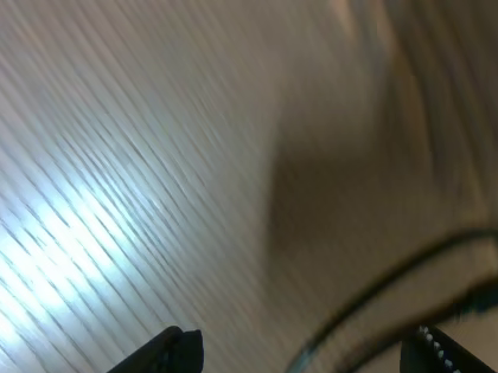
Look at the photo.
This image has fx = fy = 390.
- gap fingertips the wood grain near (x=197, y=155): 0.085 m
